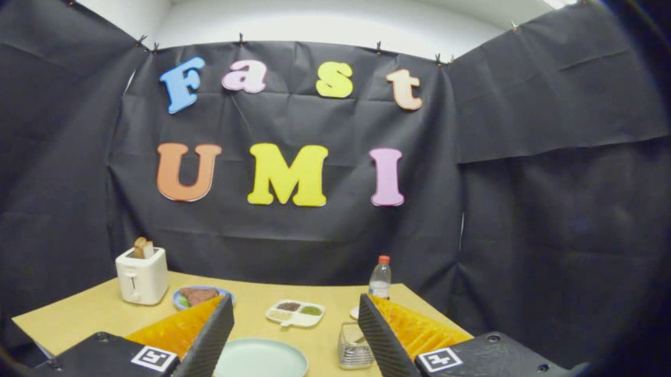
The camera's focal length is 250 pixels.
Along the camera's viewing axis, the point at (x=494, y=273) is 85.5 cm out.
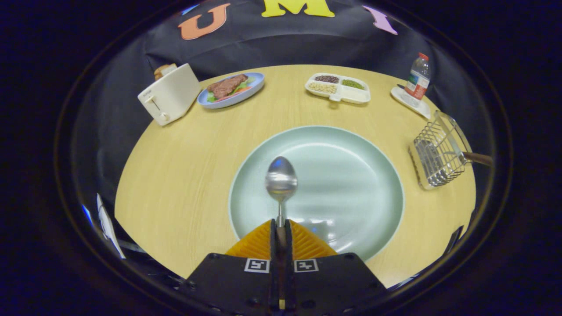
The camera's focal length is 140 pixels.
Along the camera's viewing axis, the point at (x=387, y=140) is 19.2 cm out.
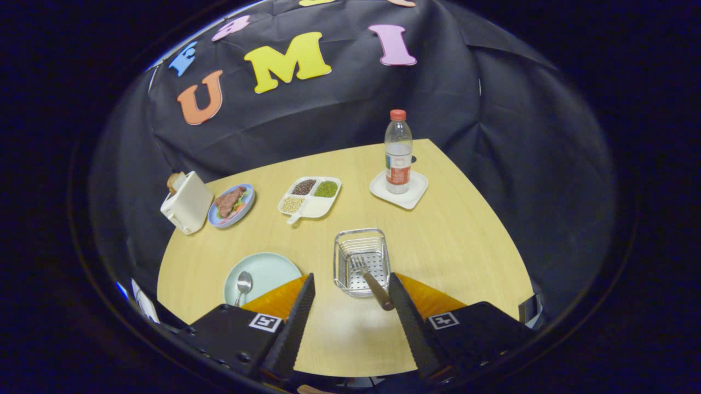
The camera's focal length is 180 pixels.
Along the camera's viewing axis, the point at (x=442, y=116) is 64.3 cm out.
